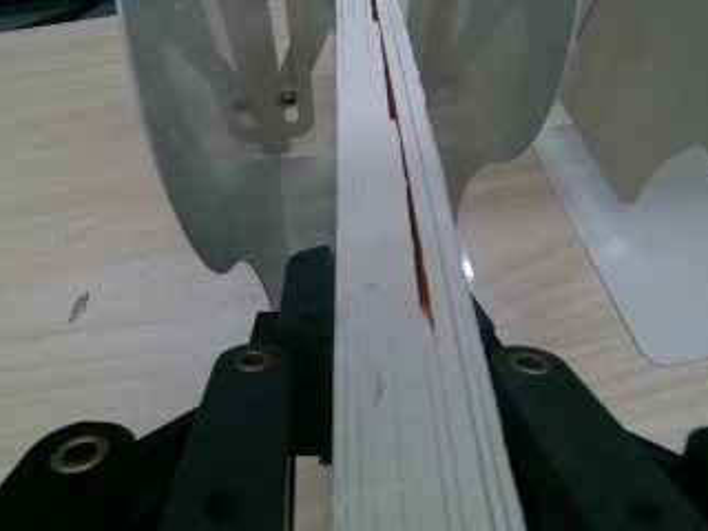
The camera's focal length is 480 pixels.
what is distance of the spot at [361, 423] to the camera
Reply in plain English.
From the viewpoint of this photo, the spot at [361, 423] is 0.065 meters away.
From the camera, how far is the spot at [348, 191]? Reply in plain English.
Looking through the camera, the spot at [348, 191] is about 0.092 meters away.
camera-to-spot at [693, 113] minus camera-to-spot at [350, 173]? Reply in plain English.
How much farther the spot at [693, 113] is than the spot at [350, 173] from the camera: 0.084 meters.
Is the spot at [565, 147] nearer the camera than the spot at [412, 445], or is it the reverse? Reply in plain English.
Depth-wise, of the spot at [565, 147] and the spot at [412, 445], the nearer is the spot at [412, 445].
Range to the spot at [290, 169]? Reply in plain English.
Measured from the camera, the spot at [290, 169] is 0.252 meters away.
